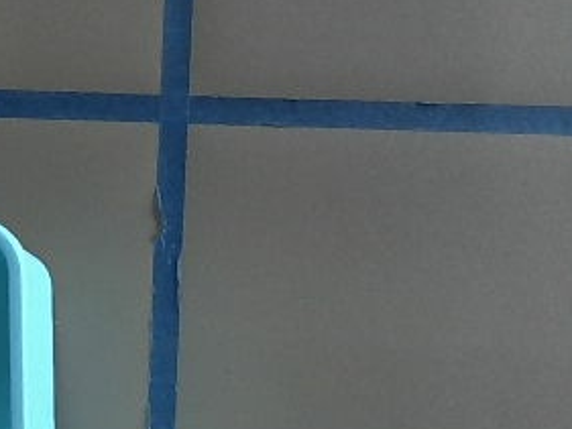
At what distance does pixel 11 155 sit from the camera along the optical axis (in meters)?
0.33

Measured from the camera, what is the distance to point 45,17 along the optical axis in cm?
33.5

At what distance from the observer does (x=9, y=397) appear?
326 millimetres

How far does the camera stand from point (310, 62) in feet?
1.13

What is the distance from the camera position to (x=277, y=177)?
34.1 centimetres

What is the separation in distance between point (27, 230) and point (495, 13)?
18.6cm

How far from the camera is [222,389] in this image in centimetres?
33.5

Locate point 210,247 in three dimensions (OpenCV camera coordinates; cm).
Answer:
(-2.7, 1.2, 33.7)

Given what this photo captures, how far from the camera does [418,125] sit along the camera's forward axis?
347 millimetres

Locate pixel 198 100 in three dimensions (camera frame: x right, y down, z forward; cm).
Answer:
(-3.2, -4.1, 33.9)

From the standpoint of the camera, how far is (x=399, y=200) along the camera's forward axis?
1.131ft

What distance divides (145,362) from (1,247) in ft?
0.38

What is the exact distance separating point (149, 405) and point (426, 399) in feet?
0.32

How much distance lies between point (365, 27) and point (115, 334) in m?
0.14

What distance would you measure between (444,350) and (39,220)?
0.15 m

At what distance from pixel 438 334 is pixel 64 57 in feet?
0.55

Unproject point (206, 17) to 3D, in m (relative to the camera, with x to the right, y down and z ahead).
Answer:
(-0.029, -0.072, 0.341)

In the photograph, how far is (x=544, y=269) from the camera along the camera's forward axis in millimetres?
349
